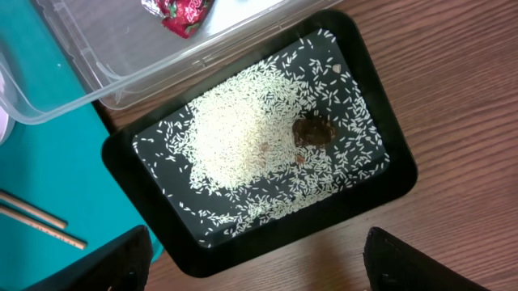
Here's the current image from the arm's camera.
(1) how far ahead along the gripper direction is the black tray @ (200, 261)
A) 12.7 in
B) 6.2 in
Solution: B)
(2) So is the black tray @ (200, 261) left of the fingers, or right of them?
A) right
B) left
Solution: B)
